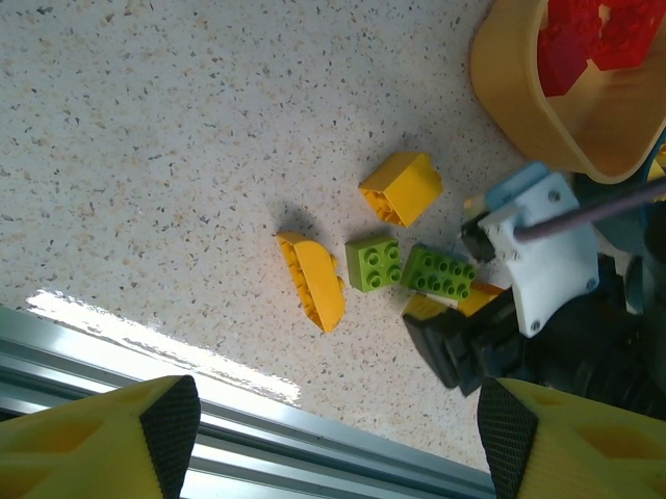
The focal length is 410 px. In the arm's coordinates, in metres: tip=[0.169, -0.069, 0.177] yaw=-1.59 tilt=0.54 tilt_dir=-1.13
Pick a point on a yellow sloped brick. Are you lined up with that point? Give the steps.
Yellow sloped brick: pixel (312, 281)
Going straight down, the gripper lands at: (203, 247)
Gap right in the image ~ 0.056 m
Gap up in the image ~ -0.020 m
Image right, in the arm's axes = (cos(yaw), sin(yaw)) = (cos(-1.59), sin(-1.59)) = (-0.019, -1.000)
Image up, in the arm's axes = (-sin(yaw), cos(yaw)) = (1.000, -0.019)
Move = gap right * image right + gap up * image up = 0.056 * (-0.019, -1.000) + (-0.020) * (1.000, -0.019) = (-0.021, -0.056) m
New position = tip + move = (0.169, -0.069) + (-0.021, -0.056) = (0.148, -0.125) m
Distance to move = sqrt((-0.021)**2 + (-0.056)**2) = 0.060 m
Lined up (within 0.02 m)? 0.060 >= 0.02, so no
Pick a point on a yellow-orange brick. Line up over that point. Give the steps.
Yellow-orange brick: pixel (401, 187)
Going straight down, the gripper lands at: (203, 247)
Gap right in the image ~ 0.117 m
Gap up in the image ~ 0.032 m
Image right, in the arm's axes = (cos(yaw), sin(yaw)) = (cos(-1.59), sin(-1.59)) = (-0.019, -1.000)
Image up, in the arm's axes = (-sin(yaw), cos(yaw)) = (1.000, -0.019)
Move = gap right * image right + gap up * image up = 0.117 * (-0.019, -1.000) + 0.032 * (1.000, -0.019) = (0.030, -0.118) m
New position = tip + move = (0.169, -0.069) + (0.030, -0.118) = (0.199, -0.187) m
Distance to move = sqrt(0.030**2 + (-0.118)**2) = 0.122 m
Lined up before the move (within 0.02 m)? 0.122 >= 0.02, so no
